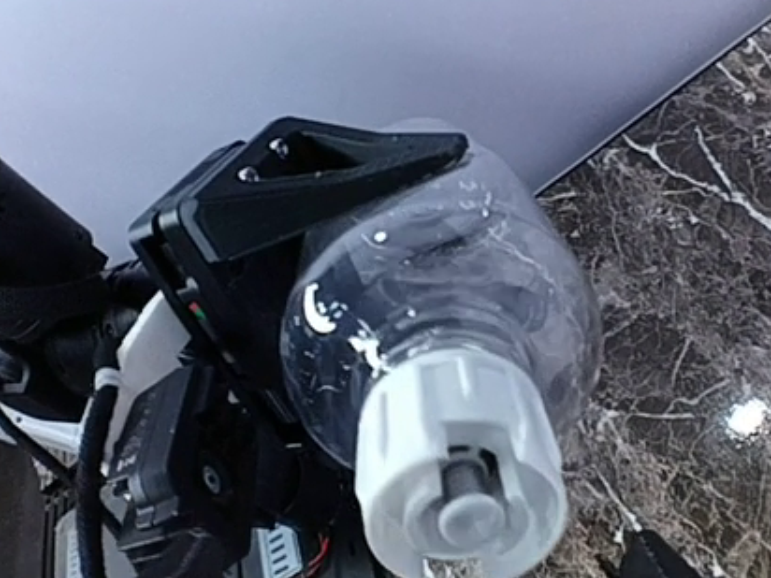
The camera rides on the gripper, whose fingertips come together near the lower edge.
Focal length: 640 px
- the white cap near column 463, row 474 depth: 94 millimetres
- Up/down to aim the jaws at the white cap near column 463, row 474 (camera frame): up
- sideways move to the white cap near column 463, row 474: 6 millimetres right
